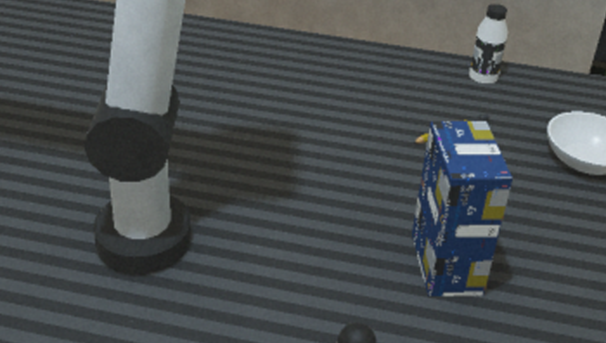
Query: Length of the straight line joining the bowl at (591, 142) and the spot at pixel (461, 210)? Measure in cm.
Result: The distance separating the bowl at (591, 142) and the spot at pixel (461, 210) is roughly 40.5 cm.
Query: Camera-to-spot at pixel (75, 172) range? Measure in cm.
Result: From the viewpoint of this photo, the spot at pixel (75, 172) is 101.8 cm away.
Query: Please compute the straight-line distance between the box at (459, 207) and the spot at pixel (478, 212). Measure in cm.
Result: The distance of the box at (459, 207) from the spot at pixel (478, 212) is about 2.3 cm.
